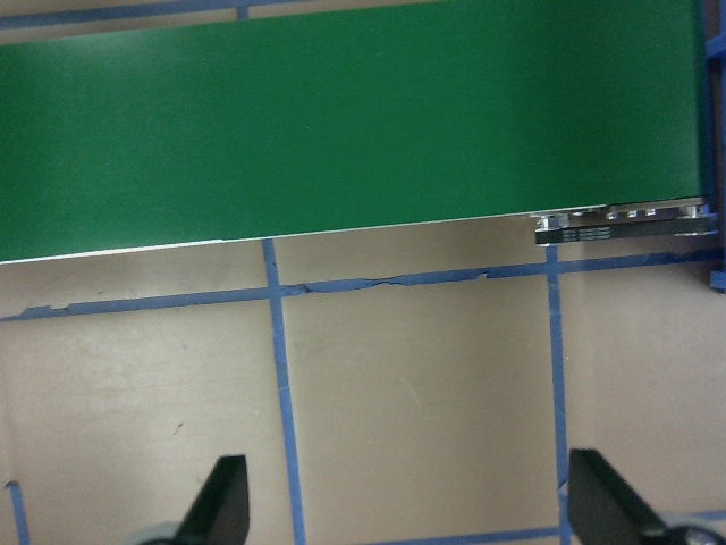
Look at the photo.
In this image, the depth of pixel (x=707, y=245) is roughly 0.45 m.
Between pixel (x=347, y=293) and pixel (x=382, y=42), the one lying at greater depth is pixel (x=347, y=293).
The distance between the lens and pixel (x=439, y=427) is 0.47 m.
